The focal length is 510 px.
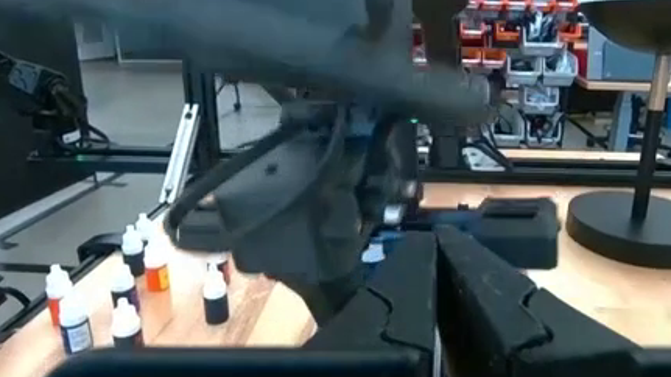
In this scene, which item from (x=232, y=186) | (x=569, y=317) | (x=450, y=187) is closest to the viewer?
(x=569, y=317)

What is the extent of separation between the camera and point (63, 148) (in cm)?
81.0

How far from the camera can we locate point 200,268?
509 mm

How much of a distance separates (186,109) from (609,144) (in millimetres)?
2372

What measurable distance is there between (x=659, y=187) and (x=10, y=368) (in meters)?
0.747

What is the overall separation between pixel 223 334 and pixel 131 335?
6.7cm

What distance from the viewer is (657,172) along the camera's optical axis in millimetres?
685

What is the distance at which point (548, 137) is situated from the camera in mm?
2166

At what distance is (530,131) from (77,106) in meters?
1.876

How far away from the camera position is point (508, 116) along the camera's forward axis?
85.92 inches

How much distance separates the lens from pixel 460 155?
28.42 inches

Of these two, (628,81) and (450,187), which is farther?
(628,81)

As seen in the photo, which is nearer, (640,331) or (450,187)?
(640,331)

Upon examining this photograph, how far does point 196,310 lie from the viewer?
442 mm

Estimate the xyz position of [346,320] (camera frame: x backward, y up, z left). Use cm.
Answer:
(-6.7, -1.7, -0.2)

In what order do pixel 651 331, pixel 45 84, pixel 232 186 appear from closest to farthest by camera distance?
pixel 232 186
pixel 651 331
pixel 45 84

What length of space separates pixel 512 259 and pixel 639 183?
1.378 ft

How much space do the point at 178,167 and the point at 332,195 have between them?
55.9 centimetres

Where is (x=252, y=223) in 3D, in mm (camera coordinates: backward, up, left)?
(-179, -12, 28)

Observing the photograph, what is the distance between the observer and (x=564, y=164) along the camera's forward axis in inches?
28.67

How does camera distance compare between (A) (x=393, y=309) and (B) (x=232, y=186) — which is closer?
(A) (x=393, y=309)

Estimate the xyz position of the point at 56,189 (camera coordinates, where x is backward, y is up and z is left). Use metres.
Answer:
(-2.926, 0.003, 1.524)

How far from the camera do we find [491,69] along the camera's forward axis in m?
2.110
